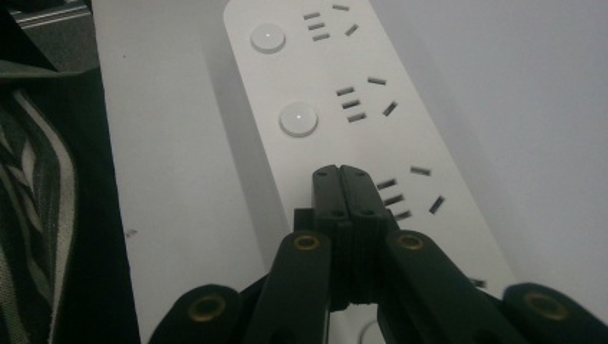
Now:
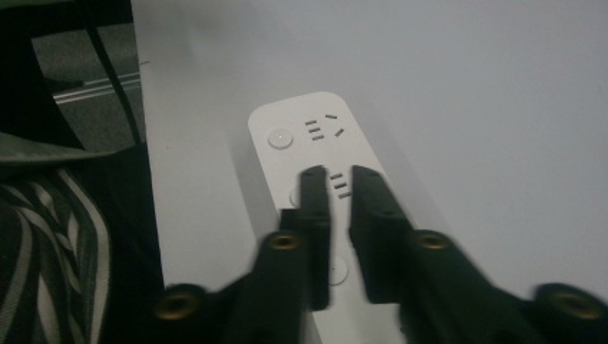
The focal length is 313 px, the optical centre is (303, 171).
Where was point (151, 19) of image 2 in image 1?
out of view
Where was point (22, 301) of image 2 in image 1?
out of view
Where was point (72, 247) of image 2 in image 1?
[28, 182]
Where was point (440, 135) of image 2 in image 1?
[488, 42]
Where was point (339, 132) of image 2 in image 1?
[351, 30]
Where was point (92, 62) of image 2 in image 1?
out of view
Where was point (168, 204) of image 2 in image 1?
[126, 130]
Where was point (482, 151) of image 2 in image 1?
[544, 64]
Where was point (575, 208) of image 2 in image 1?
out of view
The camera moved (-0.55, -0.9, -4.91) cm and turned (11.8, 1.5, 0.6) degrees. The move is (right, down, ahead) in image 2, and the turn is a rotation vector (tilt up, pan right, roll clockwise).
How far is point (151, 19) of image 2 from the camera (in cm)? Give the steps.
Same point in image 1: out of view, so can't triangulate
Depth ≈ 30.8 cm
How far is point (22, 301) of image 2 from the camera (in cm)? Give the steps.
Same point in image 1: out of view, so can't triangulate
Depth ≈ 19.8 cm
